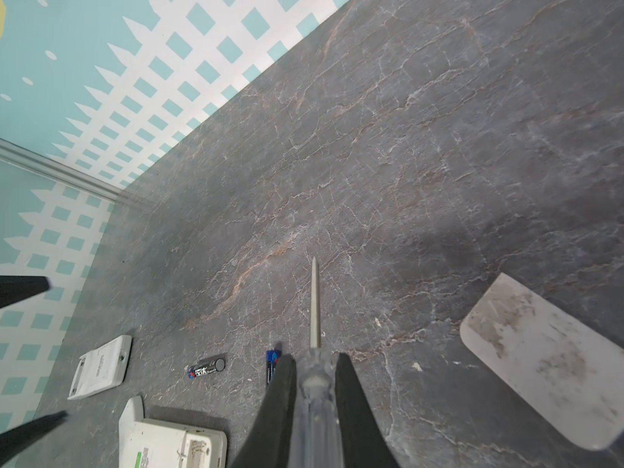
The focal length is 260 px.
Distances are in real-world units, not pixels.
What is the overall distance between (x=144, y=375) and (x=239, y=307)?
0.562 ft

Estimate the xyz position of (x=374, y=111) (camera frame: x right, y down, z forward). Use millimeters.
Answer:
(53, -98, 218)

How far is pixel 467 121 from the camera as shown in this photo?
0.538 ft

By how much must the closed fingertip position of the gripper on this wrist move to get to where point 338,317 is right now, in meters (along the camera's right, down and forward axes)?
(0.017, 0.006, 0.083)

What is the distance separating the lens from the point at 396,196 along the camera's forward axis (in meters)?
0.179

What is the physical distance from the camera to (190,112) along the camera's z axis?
51.3 centimetres

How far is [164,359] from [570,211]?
364 mm

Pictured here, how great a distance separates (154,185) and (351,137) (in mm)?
471

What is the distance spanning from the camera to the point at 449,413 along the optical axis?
0.126 metres

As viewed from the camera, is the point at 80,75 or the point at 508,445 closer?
the point at 508,445

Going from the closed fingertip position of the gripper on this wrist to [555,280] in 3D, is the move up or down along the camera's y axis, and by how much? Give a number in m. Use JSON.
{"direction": "up", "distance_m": 0.027}

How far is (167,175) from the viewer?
0.502 meters

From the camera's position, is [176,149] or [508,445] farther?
[176,149]

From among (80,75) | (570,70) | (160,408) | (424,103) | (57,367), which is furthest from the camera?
(57,367)

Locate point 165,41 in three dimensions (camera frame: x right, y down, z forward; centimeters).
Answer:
(-22.5, -27.8, 39.6)

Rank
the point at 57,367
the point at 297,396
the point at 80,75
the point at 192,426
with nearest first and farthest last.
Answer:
the point at 297,396, the point at 192,426, the point at 80,75, the point at 57,367

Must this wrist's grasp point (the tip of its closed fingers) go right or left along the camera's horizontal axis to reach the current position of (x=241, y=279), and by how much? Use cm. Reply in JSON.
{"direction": "left", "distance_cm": 6.9}

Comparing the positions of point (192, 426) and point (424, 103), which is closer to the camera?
point (424, 103)

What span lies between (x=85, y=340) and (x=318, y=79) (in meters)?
0.572

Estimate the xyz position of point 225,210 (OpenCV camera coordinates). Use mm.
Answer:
(-105, -28, 321)

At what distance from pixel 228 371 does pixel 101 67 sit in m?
0.515

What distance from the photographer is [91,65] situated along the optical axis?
439 millimetres

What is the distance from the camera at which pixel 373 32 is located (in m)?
0.252

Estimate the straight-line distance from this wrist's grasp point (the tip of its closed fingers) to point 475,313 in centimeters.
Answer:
8.2

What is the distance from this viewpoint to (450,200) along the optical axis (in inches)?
6.14

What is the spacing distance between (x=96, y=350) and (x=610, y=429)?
52.0 centimetres

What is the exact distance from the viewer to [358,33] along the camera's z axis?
26.7cm
